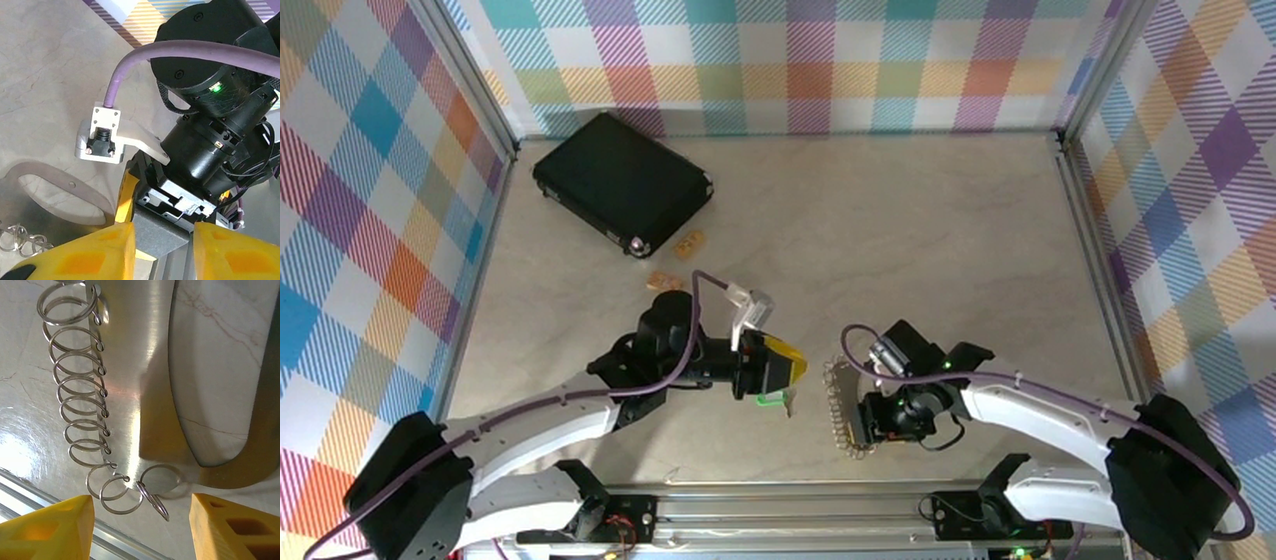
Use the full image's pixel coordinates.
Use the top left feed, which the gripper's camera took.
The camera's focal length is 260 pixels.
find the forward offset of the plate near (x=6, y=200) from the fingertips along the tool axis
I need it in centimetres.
12.3 cm
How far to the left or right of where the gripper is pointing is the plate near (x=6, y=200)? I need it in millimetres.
left: 144 mm
